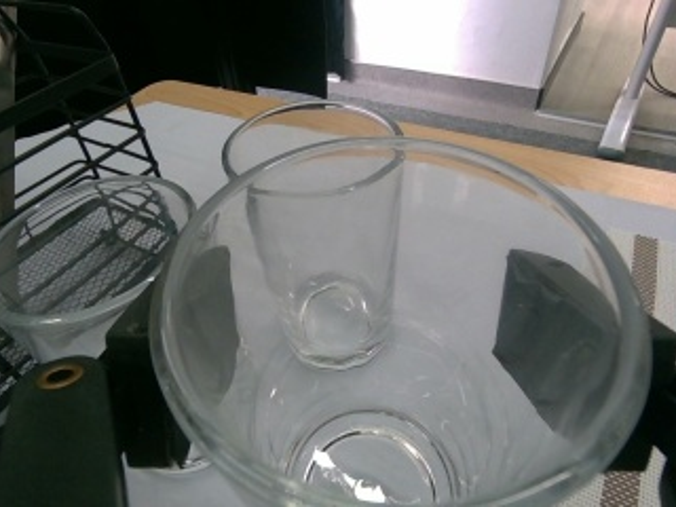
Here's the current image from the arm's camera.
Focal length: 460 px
Range to pixel (53, 250)? ~5.7 in
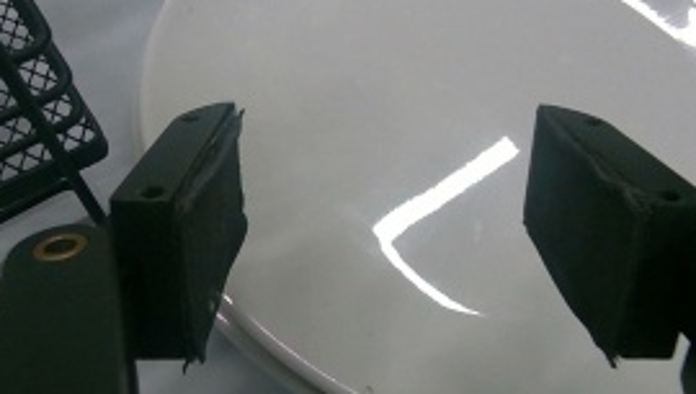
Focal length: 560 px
Range to pixel (86, 155)? ~4.9 in
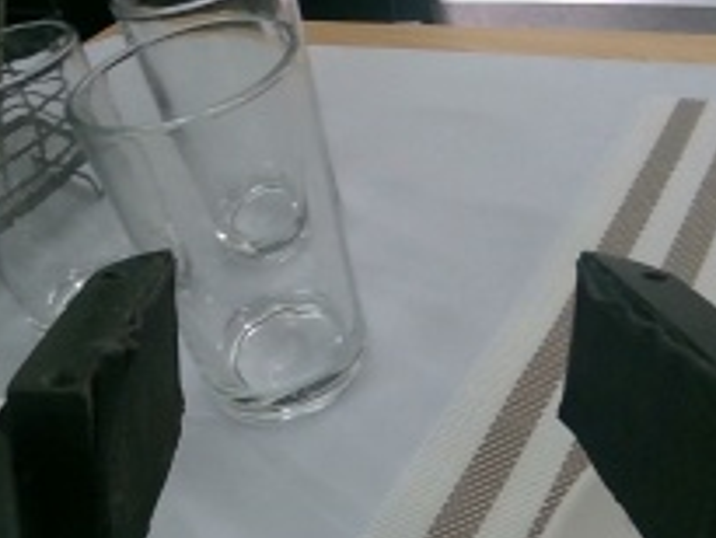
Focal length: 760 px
Range to pixel (546, 529)? ~7.1 in
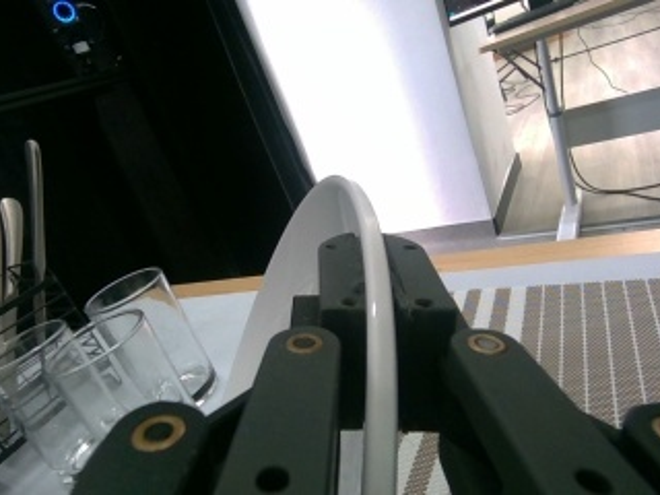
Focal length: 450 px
Range to pixel (54, 407)? ~11.9 in
